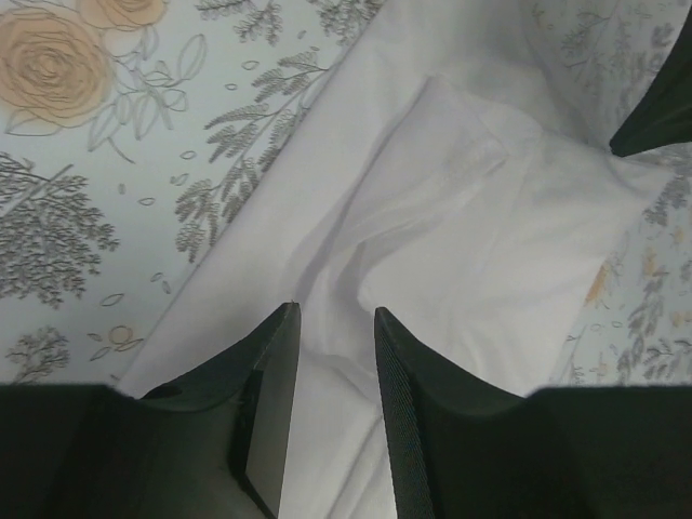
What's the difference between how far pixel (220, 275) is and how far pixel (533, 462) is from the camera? 14.9 cm
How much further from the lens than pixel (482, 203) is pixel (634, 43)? 5.6 cm
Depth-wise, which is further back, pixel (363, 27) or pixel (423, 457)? pixel (363, 27)
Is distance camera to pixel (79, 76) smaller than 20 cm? yes
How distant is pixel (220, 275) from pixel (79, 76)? 9.0 cm
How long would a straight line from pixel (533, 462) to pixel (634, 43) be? 37.2 cm
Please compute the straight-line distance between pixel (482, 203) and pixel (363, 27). 11.3 cm
